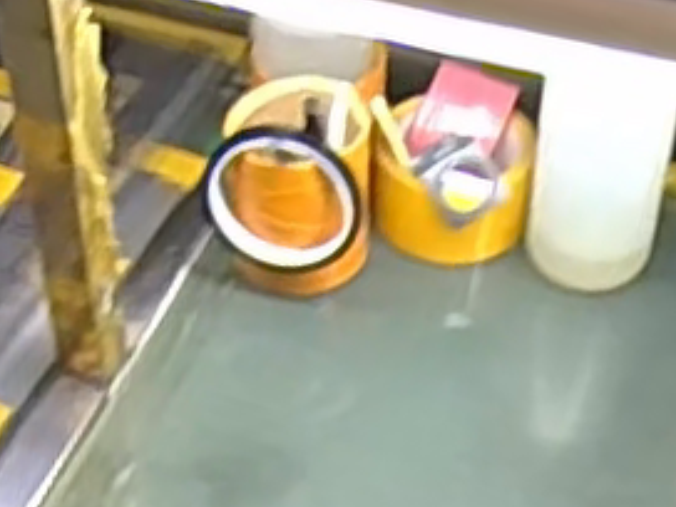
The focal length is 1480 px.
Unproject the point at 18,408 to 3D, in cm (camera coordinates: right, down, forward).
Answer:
(-17.4, 8.4, 80.1)

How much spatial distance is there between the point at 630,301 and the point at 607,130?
0.424ft

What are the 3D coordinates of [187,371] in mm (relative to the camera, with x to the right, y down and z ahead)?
(-85, 66, 833)

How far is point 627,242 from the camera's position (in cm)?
85.2

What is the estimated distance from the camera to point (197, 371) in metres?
0.835

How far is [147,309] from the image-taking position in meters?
0.852

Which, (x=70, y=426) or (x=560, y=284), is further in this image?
(x=560, y=284)

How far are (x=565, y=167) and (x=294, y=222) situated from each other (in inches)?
6.11

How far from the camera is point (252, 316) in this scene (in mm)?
867

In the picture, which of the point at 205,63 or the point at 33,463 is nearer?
the point at 33,463

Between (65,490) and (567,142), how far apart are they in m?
0.332

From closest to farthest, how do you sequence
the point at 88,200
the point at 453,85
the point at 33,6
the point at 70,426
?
the point at 33,6
the point at 88,200
the point at 70,426
the point at 453,85

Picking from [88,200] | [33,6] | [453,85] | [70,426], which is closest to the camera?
[33,6]

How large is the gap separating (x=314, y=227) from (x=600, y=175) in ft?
0.531

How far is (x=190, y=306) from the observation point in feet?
2.815

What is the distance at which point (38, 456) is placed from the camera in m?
0.785

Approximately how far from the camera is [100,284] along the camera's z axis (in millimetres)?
764

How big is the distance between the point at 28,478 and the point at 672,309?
38.7cm

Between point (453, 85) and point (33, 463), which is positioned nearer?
point (33, 463)

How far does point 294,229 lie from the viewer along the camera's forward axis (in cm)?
83.3

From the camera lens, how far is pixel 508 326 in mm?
920

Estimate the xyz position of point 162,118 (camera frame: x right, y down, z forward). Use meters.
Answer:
(-0.117, -0.090, 0.977)

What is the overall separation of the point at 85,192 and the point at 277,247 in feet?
0.522
